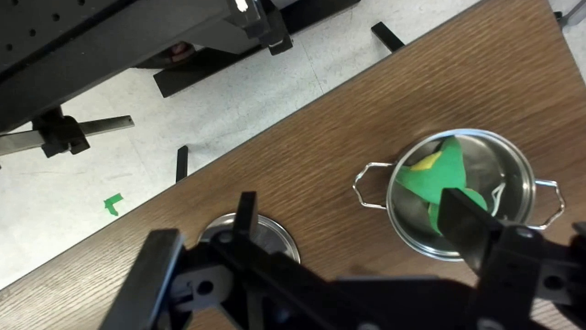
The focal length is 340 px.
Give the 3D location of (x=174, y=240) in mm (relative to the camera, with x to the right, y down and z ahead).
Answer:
(-38, 24, 106)

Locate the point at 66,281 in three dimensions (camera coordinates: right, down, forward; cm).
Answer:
(-23.8, 11.9, 35.0)

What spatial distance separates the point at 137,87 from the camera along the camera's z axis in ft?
3.454

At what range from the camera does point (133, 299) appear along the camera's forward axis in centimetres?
8.3

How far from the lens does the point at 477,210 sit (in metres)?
0.135

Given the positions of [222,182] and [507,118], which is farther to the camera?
[222,182]

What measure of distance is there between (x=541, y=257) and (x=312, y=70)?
0.927 meters

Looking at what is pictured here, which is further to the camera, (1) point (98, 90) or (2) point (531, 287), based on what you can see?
(1) point (98, 90)

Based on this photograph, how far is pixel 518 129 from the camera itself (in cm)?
25.9

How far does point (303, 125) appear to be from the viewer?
280 millimetres

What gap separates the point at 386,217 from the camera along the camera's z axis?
11.44 inches

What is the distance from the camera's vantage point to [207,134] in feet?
3.473

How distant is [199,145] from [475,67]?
92.7 centimetres

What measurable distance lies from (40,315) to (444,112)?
0.455 metres

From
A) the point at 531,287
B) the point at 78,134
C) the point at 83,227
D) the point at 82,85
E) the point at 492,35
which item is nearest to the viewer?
the point at 531,287

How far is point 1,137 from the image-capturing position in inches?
12.56

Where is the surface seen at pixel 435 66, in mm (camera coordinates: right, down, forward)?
(107, -76, 256)

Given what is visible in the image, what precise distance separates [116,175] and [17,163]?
14.32 inches

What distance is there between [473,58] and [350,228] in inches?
6.52

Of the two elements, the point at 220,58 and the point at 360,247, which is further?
the point at 220,58

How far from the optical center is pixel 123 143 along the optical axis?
1097 millimetres

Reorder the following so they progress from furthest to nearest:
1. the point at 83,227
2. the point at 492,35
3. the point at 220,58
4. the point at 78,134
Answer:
1. the point at 83,227
2. the point at 220,58
3. the point at 78,134
4. the point at 492,35

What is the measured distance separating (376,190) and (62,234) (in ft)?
4.291
